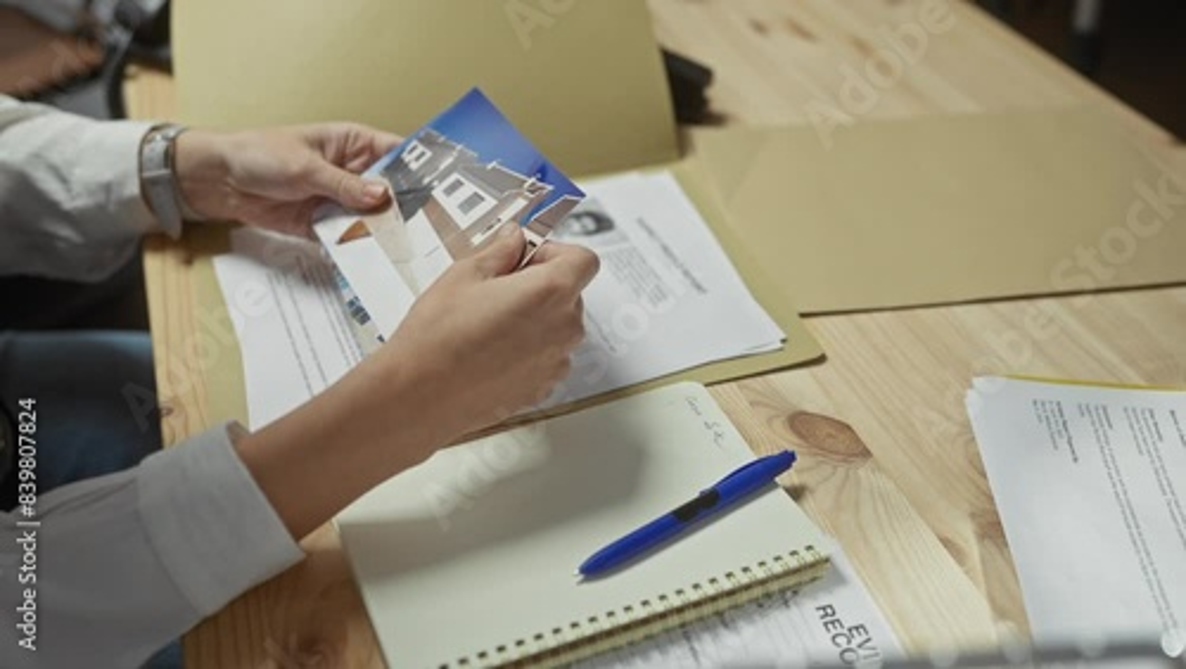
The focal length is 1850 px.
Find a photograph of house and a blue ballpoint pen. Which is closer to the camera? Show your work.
Photograph of house: at (444, 205), depth ≈ 100.9 cm
Blue ballpoint pen: at (689, 513), depth ≈ 89.0 cm
Compare the depths: 89.0 < 100.9
Closer to the camera: blue ballpoint pen
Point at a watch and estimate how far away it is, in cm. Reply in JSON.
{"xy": [162, 176], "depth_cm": 108.5}
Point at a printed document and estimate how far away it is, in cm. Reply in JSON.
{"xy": [627, 302], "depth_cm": 104.7}
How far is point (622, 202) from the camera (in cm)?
113.1
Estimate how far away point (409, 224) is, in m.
1.019
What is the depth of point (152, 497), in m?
0.880
